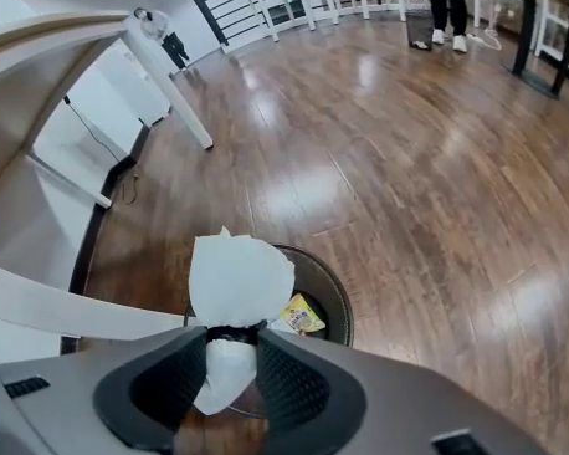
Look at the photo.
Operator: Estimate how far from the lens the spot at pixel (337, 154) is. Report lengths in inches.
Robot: 26.4 inches
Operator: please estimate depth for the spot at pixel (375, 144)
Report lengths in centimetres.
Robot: 65.3 centimetres
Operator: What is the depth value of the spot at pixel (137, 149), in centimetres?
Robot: 120.0 centimetres
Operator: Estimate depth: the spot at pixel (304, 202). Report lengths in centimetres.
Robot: 60.5 centimetres
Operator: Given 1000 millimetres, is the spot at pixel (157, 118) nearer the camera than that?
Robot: no
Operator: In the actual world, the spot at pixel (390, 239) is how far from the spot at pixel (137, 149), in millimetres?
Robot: 1802 millimetres
